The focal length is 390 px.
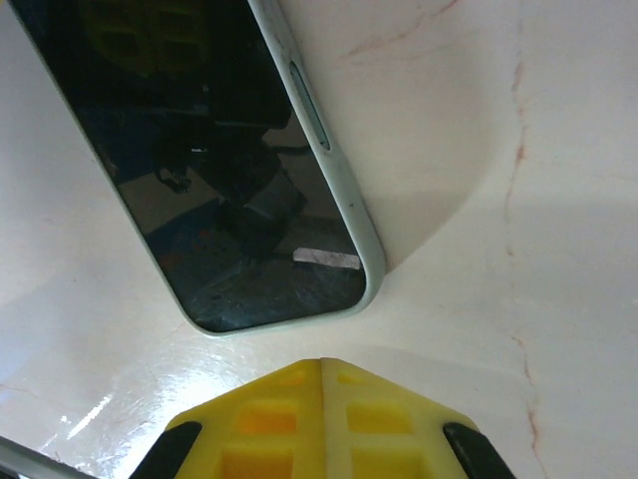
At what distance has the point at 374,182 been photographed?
101 mm

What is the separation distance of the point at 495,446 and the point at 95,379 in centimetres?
18.2

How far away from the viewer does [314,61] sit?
0.312 ft

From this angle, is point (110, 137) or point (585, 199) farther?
point (110, 137)

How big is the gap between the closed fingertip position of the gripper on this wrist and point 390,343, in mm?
31

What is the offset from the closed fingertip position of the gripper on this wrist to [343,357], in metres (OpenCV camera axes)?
(0.007, 0.004, 0.032)

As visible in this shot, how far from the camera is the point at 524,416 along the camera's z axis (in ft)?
0.356

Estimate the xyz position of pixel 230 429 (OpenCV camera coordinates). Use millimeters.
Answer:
(-14, 31, 64)

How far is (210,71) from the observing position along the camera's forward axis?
9.9cm

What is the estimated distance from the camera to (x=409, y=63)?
0.087m

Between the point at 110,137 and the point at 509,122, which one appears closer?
the point at 509,122

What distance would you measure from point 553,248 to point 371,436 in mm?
61

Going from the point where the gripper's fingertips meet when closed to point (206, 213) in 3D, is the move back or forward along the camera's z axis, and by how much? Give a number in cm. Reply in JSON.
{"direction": "forward", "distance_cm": 2.2}

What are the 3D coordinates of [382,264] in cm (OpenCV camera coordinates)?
(1.8, 0.7, 10.6)

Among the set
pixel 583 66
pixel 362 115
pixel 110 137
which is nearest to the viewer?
pixel 583 66

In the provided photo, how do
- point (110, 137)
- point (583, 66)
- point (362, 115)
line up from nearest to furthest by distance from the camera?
point (583, 66) < point (362, 115) < point (110, 137)

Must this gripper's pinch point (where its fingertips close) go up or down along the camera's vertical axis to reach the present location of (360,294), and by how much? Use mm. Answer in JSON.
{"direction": "up", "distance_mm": 19}

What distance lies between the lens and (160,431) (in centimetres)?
18.8

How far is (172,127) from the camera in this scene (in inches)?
4.30

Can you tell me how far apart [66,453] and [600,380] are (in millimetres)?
287

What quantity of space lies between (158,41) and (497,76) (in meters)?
0.084

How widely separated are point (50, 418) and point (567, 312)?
0.902ft

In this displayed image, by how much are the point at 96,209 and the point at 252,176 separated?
78 millimetres

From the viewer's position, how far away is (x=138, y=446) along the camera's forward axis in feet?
0.662

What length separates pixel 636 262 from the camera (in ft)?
0.276

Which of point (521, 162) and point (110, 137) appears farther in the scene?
point (110, 137)

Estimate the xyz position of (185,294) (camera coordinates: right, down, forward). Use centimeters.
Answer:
(-4.4, 1.8, 13.1)
